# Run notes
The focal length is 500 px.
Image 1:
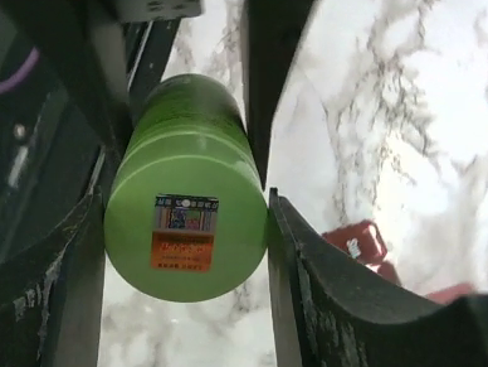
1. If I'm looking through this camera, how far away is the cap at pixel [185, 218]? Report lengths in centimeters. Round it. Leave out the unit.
14
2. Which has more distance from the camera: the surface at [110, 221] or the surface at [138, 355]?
surface at [138, 355]
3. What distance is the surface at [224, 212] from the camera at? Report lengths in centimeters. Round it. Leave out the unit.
14
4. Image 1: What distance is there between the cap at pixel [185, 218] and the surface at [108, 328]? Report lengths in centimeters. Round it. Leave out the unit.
25
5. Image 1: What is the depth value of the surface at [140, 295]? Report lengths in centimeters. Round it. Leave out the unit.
37
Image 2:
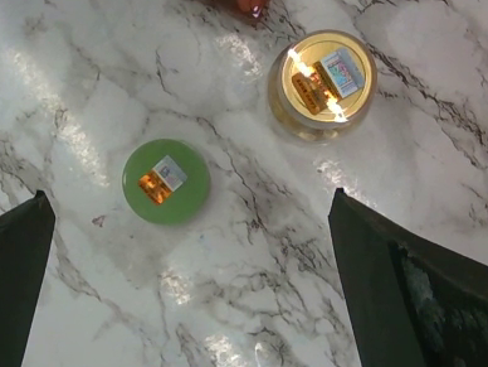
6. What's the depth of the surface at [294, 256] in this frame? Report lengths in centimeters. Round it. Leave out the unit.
30
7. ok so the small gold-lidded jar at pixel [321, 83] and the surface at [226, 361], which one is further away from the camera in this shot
surface at [226, 361]
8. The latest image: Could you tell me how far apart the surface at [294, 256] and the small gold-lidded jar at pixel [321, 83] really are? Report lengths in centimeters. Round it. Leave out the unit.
13
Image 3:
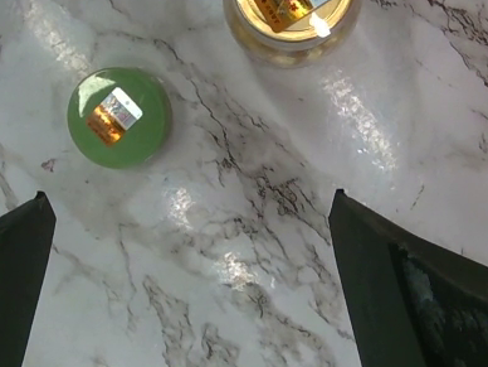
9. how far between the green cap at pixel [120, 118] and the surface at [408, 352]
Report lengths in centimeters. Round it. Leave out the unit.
18
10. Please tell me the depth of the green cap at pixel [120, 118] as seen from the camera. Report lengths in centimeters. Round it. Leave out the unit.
23
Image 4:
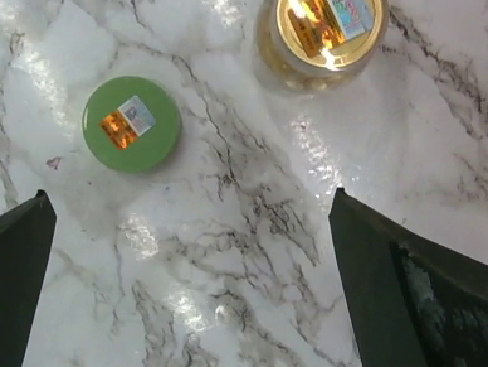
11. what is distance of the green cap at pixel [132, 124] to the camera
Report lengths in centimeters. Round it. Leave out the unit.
25
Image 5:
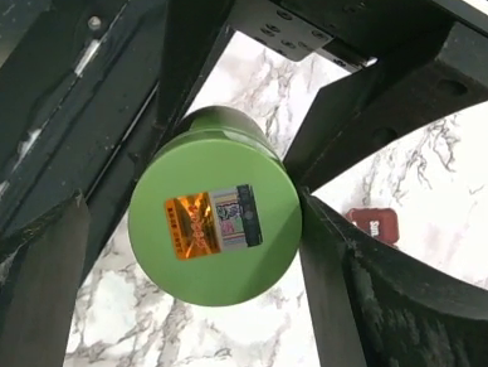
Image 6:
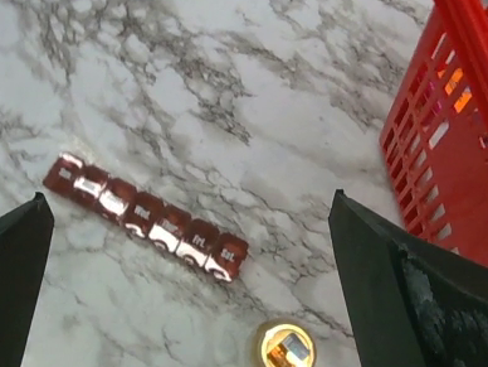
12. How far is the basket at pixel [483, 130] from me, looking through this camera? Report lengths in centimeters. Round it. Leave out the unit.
30
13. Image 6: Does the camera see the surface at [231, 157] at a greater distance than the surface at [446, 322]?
yes
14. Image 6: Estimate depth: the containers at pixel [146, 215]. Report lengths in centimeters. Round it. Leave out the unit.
45
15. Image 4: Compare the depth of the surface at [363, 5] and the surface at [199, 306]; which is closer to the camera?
surface at [363, 5]
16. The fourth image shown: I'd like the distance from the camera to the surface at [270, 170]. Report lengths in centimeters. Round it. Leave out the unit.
27
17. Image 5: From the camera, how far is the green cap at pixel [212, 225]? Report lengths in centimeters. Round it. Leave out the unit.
14
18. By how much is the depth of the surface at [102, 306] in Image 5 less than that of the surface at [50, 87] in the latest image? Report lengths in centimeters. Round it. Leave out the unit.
12
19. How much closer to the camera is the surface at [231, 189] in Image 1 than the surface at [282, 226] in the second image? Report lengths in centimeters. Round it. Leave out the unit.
16
